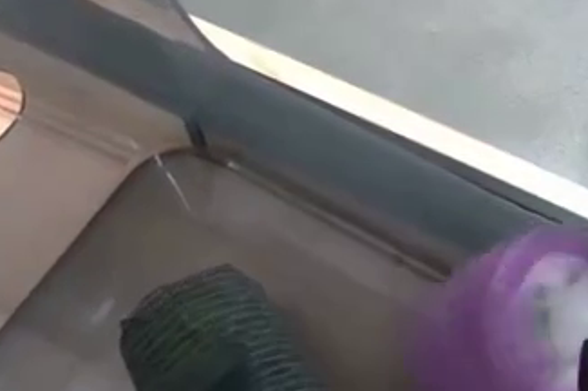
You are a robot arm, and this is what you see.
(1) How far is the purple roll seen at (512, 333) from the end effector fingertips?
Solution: 4 centimetres
